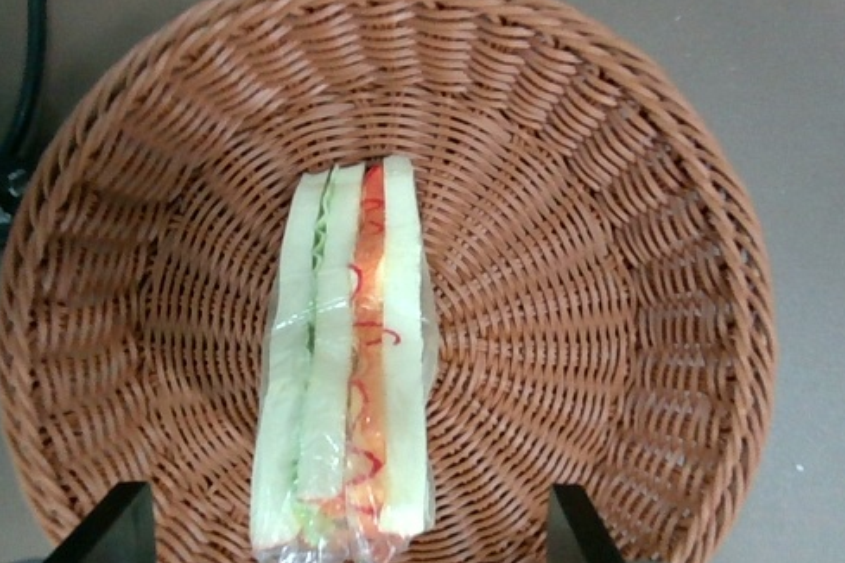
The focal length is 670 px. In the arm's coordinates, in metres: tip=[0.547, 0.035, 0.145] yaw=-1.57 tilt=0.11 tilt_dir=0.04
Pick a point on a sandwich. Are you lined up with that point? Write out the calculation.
Sandwich: pixel (346, 373)
Going straight down, the gripper lands at: (361, 464)
Gap right in the image ≈ -0.006 m
Gap up in the image ≈ 0.021 m
Image right, in the arm's axes = (cos(yaw), sin(yaw)) = (cos(-1.57), sin(-1.57)) = (0.001, -1.000)
Image up, in the arm's axes = (-sin(yaw), cos(yaw)) = (1.000, 0.001)
Move = gap right × image right + gap up × image up = -0.006 × (0.001, -1.000) + 0.021 × (1.000, 0.001) = (0.021, 0.006) m
Target = tip + move = (0.547, 0.035) + (0.021, 0.006) = (0.568, 0.041) m
Length of the move = √(0.021² + 0.006²) = 0.022 m
Lined up (within 0.02 m)? 0.022 ≥ 0.02, so no
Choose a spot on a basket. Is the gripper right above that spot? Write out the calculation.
Basket: pixel (607, 253)
Going straight down, the gripper lands at: (361, 464)
Gap right in the image ≈ 0.100 m
Gap up in the image ≈ 0.055 m
Image right, in the arm's axes = (cos(yaw), sin(yaw)) = (cos(-1.57), sin(-1.57)) = (0.001, -1.000)
Image up, in the arm's axes = (-sin(yaw), cos(yaw)) = (1.000, 0.001)
Move = gap right × image right + gap up × image up = 0.100 × (0.001, -1.000) + 0.055 × (1.000, 0.001) = (0.055, -0.100) m
Target = tip + move = (0.547, 0.035) + (0.055, -0.100) = (0.602, -0.065) m
Length of the move = √(0.055² + (-0.100)²) = 0.114 m
Lined up (within 0.02 m)? 0.114 ≥ 0.02, so no
